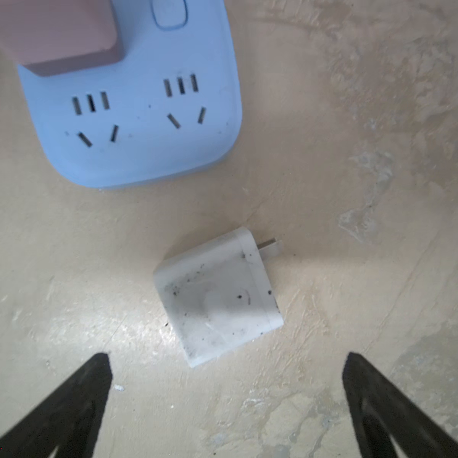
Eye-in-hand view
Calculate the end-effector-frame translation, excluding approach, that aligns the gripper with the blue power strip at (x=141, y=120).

3.9cm left and 7.5cm up to line up with the blue power strip at (x=141, y=120).

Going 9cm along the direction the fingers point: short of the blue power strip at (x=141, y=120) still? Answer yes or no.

no

